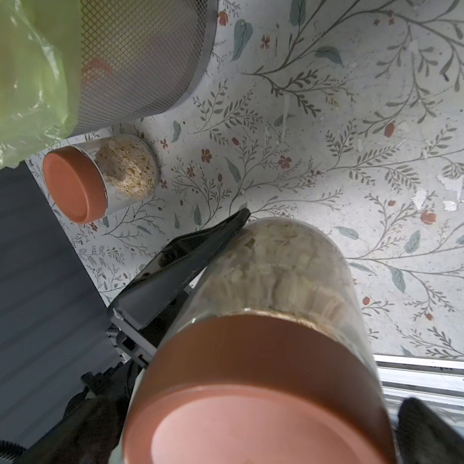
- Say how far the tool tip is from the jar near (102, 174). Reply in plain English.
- Straight-line range from the fingertips to the jar near (102, 174): 327 mm.
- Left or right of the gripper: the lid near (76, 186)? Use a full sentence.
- Relative to the gripper, the lid near (76, 186) is on the left.
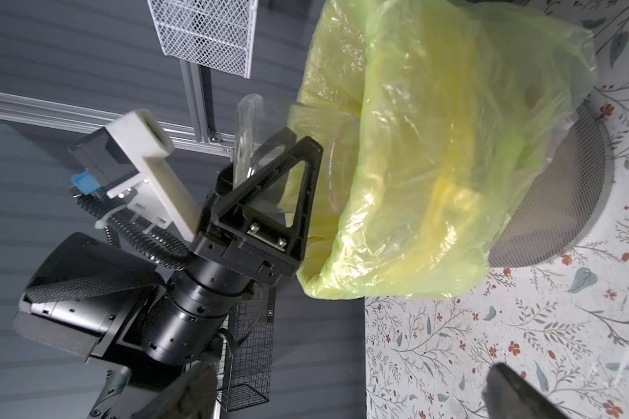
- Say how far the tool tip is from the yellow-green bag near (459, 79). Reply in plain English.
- Straight-line range from the fingertips to the yellow-green bag: 143 mm.
